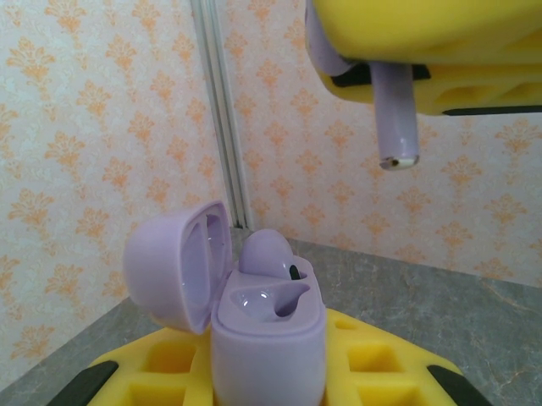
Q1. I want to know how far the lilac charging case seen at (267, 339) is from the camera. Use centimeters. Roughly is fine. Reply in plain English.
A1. It's roughly 6 centimeters from the lens.

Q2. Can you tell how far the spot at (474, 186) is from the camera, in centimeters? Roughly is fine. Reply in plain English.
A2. It's roughly 55 centimeters from the lens.

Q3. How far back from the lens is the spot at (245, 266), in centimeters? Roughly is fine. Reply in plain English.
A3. Approximately 9 centimeters.

